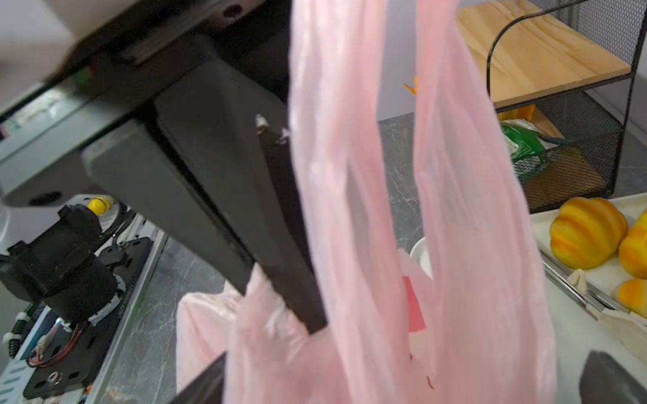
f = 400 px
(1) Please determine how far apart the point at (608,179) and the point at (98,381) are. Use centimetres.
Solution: About 62.1 cm apart.
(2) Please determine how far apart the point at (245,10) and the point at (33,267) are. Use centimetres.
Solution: About 46.8 cm apart.
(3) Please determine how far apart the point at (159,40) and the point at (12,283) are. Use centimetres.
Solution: About 48.4 cm apart.
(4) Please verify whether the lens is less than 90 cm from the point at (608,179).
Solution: Yes
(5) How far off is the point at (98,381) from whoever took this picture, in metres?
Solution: It's about 0.516 m away.
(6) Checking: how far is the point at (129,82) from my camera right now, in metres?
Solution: Roughly 0.120 m from the viewpoint.
